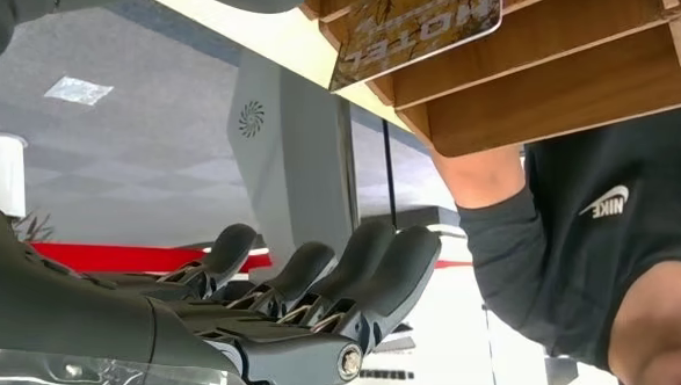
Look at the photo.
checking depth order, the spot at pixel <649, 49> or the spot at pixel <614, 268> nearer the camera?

Pretty sure it's the spot at pixel <649, 49>.

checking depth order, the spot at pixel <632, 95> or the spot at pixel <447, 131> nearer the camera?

Pretty sure it's the spot at pixel <632, 95>.

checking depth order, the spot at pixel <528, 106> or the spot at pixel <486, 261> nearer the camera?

Pretty sure it's the spot at pixel <528, 106>.

